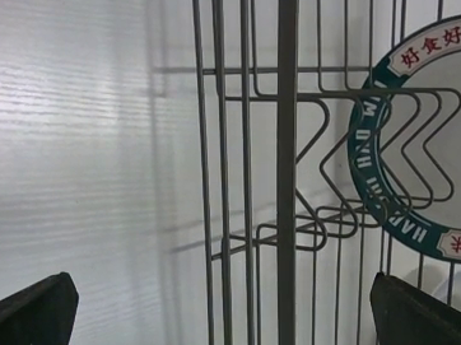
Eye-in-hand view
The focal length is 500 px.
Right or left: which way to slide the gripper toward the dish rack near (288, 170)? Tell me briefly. Measured against the claw, the dish rack near (288, 170) lies right.
